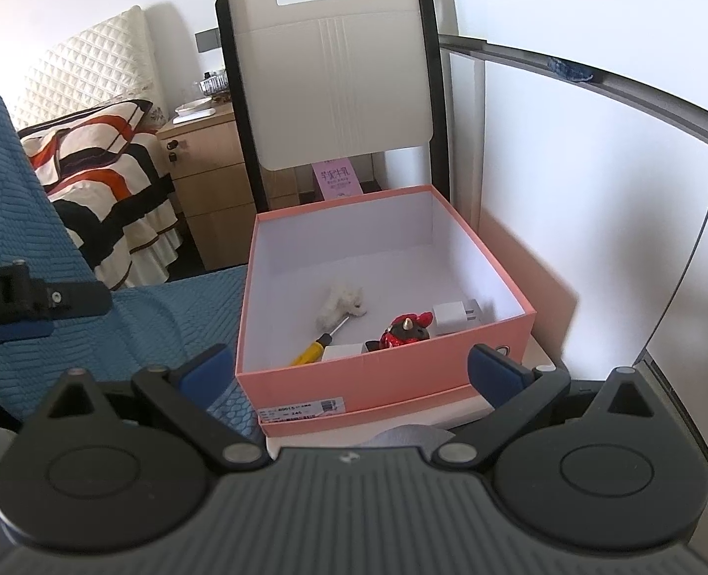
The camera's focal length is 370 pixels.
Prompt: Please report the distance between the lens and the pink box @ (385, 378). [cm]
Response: 32.6 centimetres.

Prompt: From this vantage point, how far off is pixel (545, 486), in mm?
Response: 47 millimetres.

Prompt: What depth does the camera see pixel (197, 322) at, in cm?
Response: 56.3 centimetres.

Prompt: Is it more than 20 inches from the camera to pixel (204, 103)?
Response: Yes.

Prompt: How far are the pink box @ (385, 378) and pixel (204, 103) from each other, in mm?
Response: 1114 millimetres.

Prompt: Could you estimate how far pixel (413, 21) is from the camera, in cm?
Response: 45.2 centimetres.

